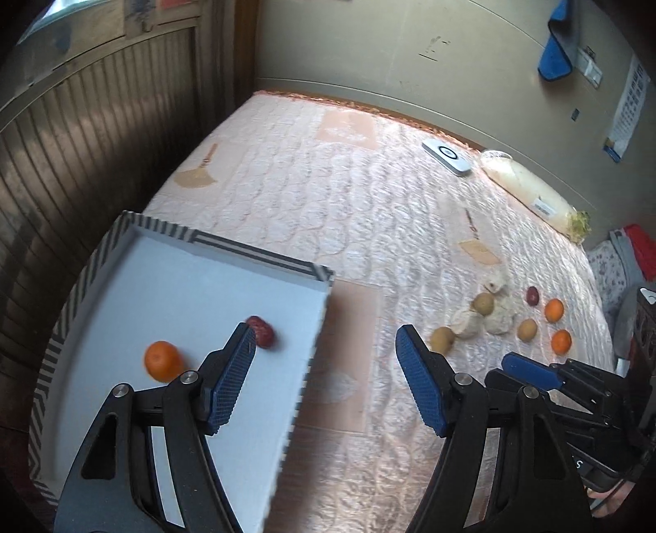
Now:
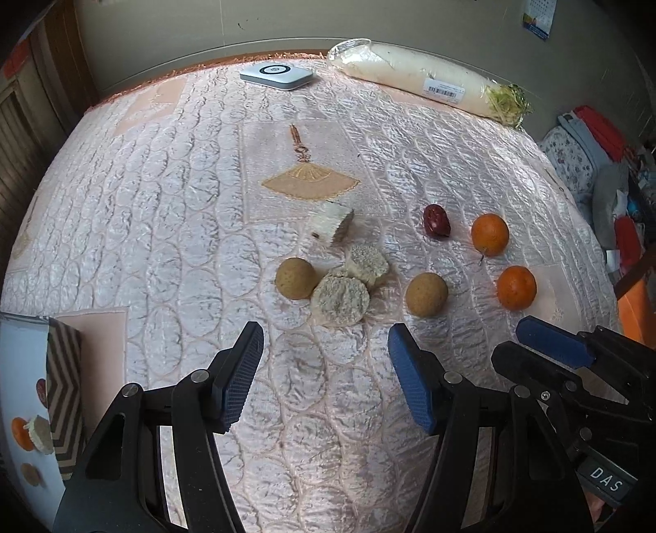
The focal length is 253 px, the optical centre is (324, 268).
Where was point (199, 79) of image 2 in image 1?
[385, 127]
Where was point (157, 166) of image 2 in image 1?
[385, 194]
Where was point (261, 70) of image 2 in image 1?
[439, 148]
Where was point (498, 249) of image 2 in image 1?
[555, 320]
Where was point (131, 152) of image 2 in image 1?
[350, 167]
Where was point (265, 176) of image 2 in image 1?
[459, 239]
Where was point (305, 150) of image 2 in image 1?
[475, 230]
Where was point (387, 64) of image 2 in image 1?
[517, 181]
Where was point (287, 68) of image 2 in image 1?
[455, 155]
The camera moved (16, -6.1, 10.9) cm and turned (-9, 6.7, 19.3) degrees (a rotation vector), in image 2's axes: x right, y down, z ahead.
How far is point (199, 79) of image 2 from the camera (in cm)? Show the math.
Same point in image 1: (385, 127)
Lens distortion: too large to triangulate
Estimated depth ≈ 28.0 cm
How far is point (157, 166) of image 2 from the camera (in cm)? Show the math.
Same point in image 1: (385, 194)
Lens distortion: too large to triangulate
Estimated depth ≈ 19.1 cm
